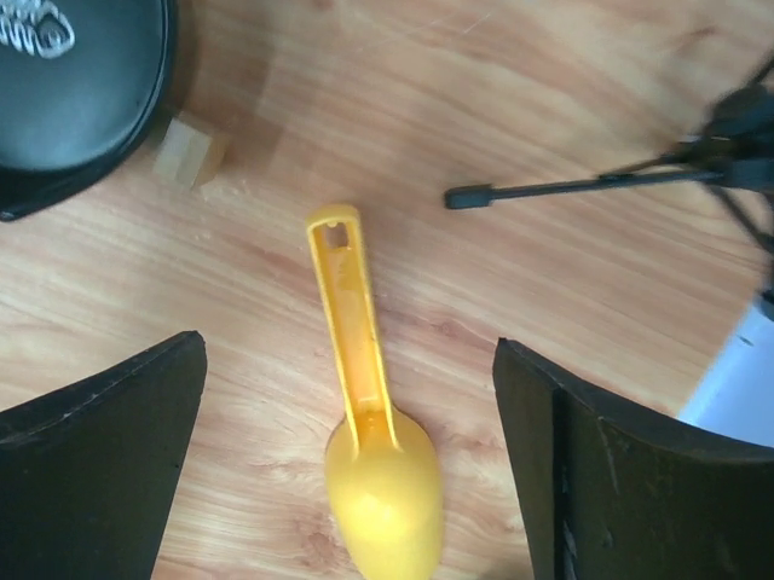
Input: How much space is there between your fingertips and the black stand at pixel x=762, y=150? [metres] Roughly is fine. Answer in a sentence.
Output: It's 0.17 m.
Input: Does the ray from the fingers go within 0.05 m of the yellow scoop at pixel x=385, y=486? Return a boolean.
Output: False
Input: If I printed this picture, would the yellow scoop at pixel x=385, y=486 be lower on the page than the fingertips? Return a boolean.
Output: True.
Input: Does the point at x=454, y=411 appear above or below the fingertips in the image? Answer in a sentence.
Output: The point at x=454, y=411 appears below the fingertips in the image.
